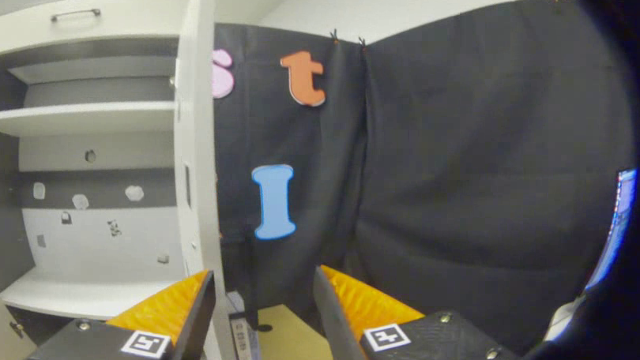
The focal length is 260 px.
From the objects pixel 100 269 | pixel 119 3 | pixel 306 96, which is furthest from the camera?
pixel 306 96

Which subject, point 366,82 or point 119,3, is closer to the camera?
point 119,3

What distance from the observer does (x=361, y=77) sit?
1.082m

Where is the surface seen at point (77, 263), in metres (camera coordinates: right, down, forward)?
(-0.663, 0.297, 0.434)

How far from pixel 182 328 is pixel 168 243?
67.9cm

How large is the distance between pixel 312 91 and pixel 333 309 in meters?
0.972

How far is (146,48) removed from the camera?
0.369m

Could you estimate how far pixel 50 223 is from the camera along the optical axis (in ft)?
1.260

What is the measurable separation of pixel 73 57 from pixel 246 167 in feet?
2.164

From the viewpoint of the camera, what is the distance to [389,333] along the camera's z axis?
7.2 cm

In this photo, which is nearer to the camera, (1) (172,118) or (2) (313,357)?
(1) (172,118)

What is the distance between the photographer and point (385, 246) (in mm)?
977

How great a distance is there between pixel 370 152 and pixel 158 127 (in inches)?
32.20

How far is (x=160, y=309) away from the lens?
81 millimetres

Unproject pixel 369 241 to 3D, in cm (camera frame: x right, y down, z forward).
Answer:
(21.7, 28.9, 103.3)

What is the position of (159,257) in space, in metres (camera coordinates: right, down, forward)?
(-0.452, 0.271, 0.599)

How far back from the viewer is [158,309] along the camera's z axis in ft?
0.262

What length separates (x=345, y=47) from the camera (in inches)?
40.58

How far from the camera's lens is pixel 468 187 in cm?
74.3

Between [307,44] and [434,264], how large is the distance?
1.102 m

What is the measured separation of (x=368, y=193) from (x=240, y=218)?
535 mm

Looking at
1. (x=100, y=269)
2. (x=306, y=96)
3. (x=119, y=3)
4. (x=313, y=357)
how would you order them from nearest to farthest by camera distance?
(x=119, y=3)
(x=100, y=269)
(x=313, y=357)
(x=306, y=96)

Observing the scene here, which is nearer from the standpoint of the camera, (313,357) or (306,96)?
(313,357)
